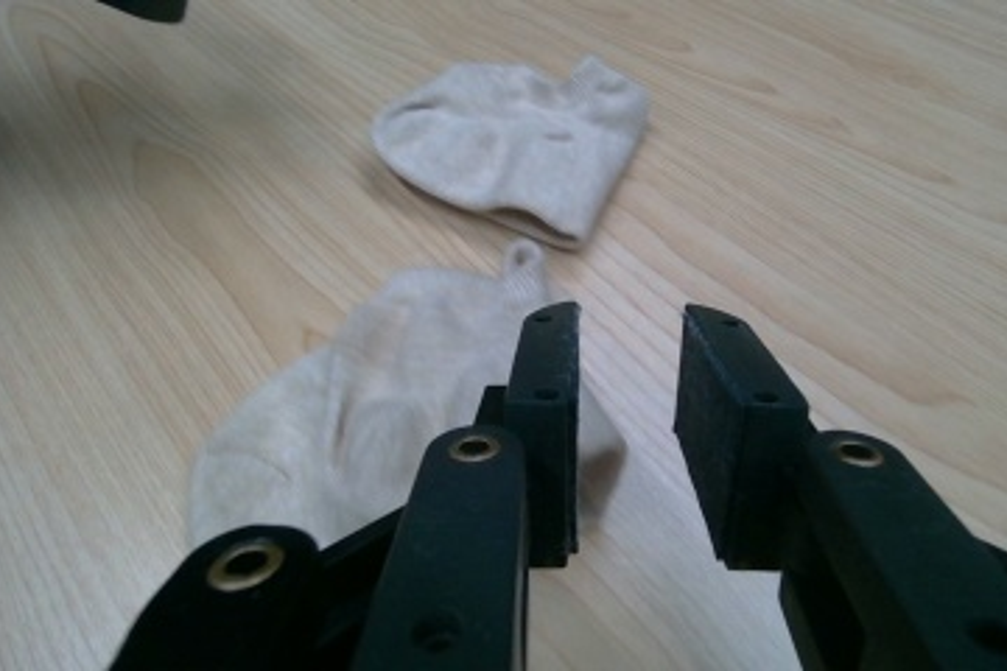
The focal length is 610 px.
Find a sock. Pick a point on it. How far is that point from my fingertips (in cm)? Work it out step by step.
Where the fingertips would meet: pixel (628, 370), depth: about 11.2 cm
Sock: pixel (510, 141), depth: about 21.7 cm
Ahead = object depth - fingertip depth = 21.7 - 11.2 = 10.5 cm
Right of the fingertips: about -3.4 cm
Down from the fingertips: about -7.6 cm
Distance = sqrt(ahead^2 + right^2 + down^2) = sqrt(10.5^2 + (-3.4)^2 + (-7.6)^2) = 13.4 cm
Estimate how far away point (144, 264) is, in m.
0.200
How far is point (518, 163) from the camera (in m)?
0.208
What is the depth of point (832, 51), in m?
0.300
